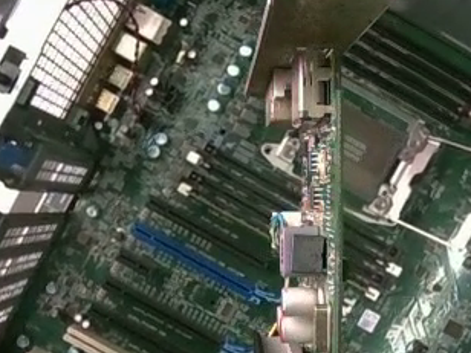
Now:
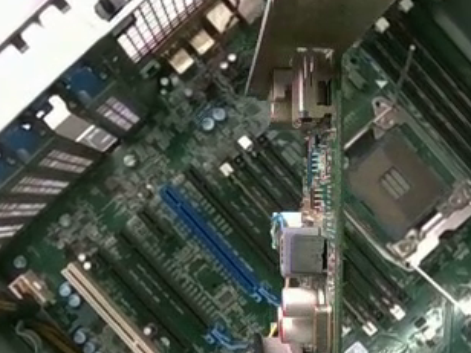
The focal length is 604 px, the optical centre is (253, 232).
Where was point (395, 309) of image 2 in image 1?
[390, 267]
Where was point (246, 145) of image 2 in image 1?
[196, 160]
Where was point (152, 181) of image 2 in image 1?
[120, 223]
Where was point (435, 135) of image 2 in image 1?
[373, 88]
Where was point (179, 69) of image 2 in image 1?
[109, 109]
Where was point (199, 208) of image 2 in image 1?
[173, 234]
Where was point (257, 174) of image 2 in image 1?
[217, 183]
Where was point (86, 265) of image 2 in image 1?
[84, 323]
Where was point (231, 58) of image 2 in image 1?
[154, 82]
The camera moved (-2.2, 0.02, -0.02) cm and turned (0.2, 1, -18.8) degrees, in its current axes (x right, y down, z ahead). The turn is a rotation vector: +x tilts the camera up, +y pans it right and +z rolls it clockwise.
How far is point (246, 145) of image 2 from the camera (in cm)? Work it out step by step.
Same point in image 1: (196, 160)
Lens distortion: small
Without the rotation = (196, 160) rotated by (-0.2, -1, 18.8) degrees = (212, 146)
Parallax in x = 212 - 246 = -34 px
Pixels from centre = 212 - 253 = -41 px
Depth = (focal length * move right - pixels from centre * move ahead) / parallax = (604 * (-2.2) - (-41) * (-0.02)) / (-34) = (-1328.8 - 0.82) / (-34) = -1329.62 / (-34) = 39.1 cm
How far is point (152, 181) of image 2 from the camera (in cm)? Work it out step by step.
Same point in image 1: (120, 223)
Lens distortion: small
Without the rotation = (120, 223) rotated by (-0.2, -1, 18.8) degrees = (119, 181)
Parallax in x = 119 - 152 = -33 px
Pixels from centre = 119 - 253 = -134 px
Depth = (focal length * move right - pixels from centre * move ahead) / parallax = (604 * (-2.2) - (-134) * (-0.02)) / (-33) = (-1328.8 - 2.68) / (-33) = -1331.48 / (-33) = 40.3 cm
